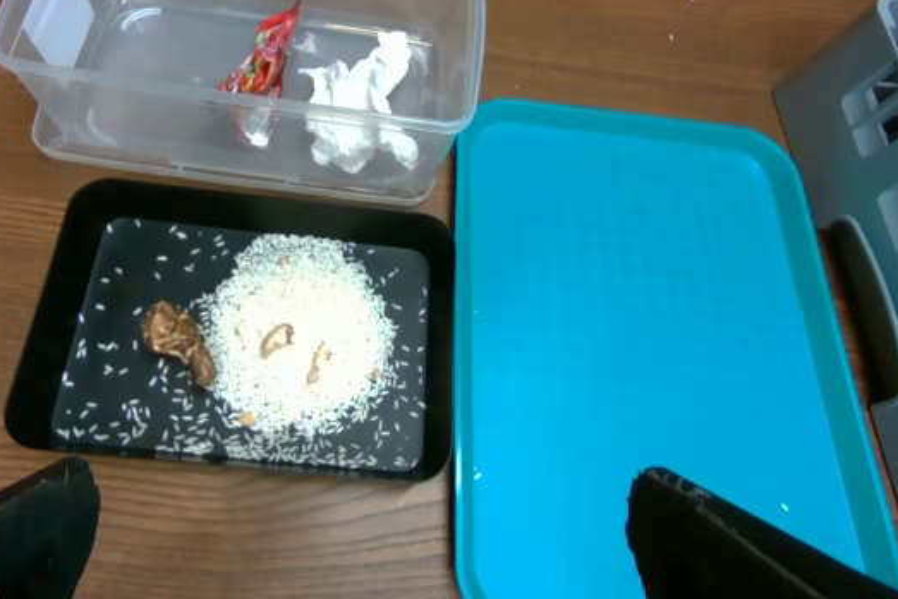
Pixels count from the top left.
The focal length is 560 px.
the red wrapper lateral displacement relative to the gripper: Left: 8.4 cm.
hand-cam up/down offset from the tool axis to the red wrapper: Up: 3.2 cm.
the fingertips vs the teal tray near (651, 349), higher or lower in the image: Lower.
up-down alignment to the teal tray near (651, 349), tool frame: Down: 15.2 cm.
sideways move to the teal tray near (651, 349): Right: 21.6 cm.
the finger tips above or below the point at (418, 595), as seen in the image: Above.
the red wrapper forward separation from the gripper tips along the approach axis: 37.9 cm.
